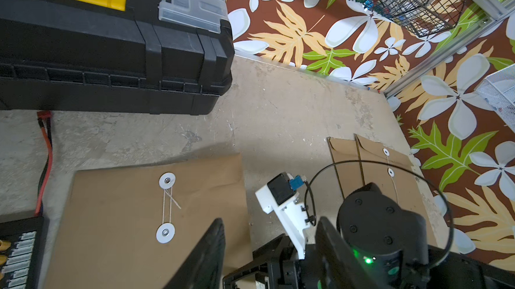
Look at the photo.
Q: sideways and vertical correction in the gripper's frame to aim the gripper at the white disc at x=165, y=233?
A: 16.1 centimeters to the left and 18.8 centimeters down
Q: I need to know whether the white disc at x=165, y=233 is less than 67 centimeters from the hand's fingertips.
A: Yep
